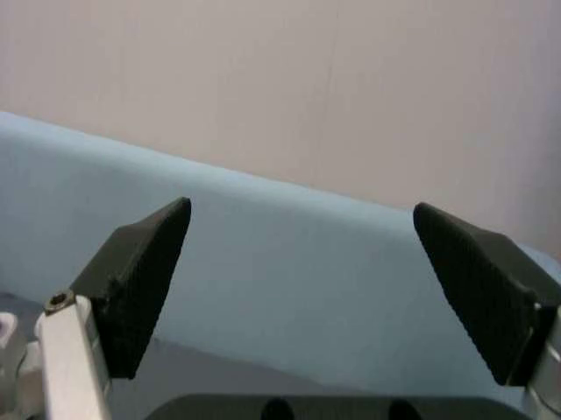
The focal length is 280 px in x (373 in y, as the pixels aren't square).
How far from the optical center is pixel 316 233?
735 millimetres

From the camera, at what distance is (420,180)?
81.4cm

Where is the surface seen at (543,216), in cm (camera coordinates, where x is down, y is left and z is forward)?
(0.8, -76.2, 80.4)

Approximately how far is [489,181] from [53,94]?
1291 millimetres

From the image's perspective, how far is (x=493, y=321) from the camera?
8.7 centimetres

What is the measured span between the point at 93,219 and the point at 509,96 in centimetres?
114.8

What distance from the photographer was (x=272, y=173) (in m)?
0.843

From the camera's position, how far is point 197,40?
2.595ft

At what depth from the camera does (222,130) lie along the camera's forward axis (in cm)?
83.1

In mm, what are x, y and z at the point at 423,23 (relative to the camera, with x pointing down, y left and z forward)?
(-374, -385, 738)

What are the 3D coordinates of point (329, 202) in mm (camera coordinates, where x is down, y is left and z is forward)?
(-20, -138, 754)

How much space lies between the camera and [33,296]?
802mm

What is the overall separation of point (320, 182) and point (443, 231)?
2.402 feet

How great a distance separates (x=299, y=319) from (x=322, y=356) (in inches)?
3.89

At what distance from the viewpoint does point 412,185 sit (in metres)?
0.818

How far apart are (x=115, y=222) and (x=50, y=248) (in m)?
0.202

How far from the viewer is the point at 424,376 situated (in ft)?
2.483

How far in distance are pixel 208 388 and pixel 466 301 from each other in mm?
648
